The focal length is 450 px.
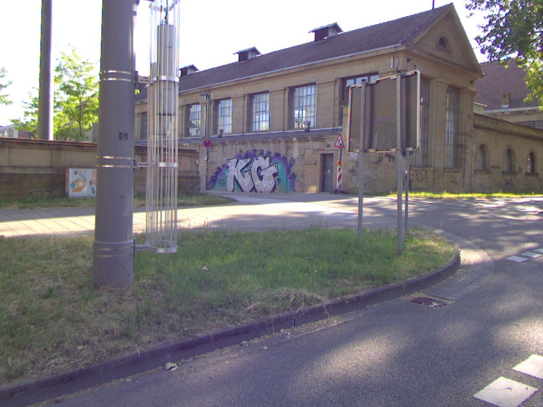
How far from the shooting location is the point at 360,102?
8.30 m

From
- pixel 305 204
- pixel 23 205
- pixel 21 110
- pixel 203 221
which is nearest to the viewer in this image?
pixel 203 221

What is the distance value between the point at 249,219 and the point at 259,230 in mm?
1850

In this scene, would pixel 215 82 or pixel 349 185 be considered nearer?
pixel 349 185

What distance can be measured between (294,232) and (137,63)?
461 cm

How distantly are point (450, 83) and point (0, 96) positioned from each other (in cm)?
2646

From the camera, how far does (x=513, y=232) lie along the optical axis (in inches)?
434

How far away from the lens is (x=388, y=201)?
17044 millimetres

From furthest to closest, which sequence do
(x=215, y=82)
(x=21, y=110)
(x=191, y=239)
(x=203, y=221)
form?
(x=215, y=82)
(x=21, y=110)
(x=203, y=221)
(x=191, y=239)

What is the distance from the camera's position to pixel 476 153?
105 feet

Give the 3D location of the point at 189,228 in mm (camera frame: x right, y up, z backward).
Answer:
(-1501, -432, -8200)

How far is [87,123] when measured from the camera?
21.2m

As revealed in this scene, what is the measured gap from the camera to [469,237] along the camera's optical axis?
10166 mm

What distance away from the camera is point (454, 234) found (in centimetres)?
1056

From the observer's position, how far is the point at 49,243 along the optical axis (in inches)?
264

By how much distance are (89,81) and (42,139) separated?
8.28 metres

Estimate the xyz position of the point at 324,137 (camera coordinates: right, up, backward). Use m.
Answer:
(2.74, 3.38, -23.71)

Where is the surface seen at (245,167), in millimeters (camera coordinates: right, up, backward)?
(-1704, 2181, -28403)

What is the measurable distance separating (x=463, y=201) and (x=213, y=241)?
1516 cm

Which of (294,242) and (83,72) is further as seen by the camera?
(83,72)

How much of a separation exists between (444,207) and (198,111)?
28.0m

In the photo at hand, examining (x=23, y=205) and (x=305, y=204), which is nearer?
(x=23, y=205)

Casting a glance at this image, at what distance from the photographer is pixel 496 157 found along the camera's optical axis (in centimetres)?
3454
